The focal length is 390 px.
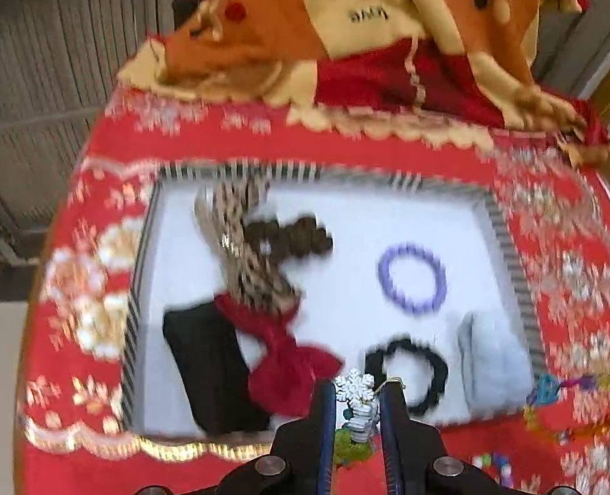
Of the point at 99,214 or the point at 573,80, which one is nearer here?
the point at 99,214

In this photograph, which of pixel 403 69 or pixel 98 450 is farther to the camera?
pixel 403 69

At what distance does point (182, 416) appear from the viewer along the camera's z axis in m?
0.25

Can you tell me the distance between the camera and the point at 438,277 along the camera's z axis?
0.33 metres

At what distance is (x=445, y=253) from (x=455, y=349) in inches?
3.86

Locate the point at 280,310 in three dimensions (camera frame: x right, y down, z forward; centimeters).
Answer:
(-1.7, 4.3, 26.4)

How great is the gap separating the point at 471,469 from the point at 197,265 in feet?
0.93

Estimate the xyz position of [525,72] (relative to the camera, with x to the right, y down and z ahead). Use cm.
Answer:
(33.6, -29.6, 50.0)

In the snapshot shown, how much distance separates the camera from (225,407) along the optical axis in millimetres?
217

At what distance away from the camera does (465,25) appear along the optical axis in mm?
459

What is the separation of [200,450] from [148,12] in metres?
0.71

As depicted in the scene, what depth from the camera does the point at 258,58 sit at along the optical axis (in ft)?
1.47

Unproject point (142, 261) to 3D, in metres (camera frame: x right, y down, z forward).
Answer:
(-0.128, 0.007, 0.285)

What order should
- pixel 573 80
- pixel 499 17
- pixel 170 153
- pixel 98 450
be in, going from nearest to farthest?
pixel 98 450 → pixel 170 153 → pixel 499 17 → pixel 573 80

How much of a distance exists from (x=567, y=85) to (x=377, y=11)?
57.8 cm

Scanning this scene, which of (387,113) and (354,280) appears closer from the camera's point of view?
(354,280)

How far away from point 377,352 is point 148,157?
0.30 m

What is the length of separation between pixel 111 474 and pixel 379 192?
1.122ft

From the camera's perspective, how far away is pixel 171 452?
23.6cm

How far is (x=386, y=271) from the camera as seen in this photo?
12.96 inches

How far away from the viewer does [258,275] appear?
0.920 ft

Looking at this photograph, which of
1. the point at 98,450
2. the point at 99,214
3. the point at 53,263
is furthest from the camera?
the point at 99,214

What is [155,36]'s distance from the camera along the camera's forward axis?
477mm
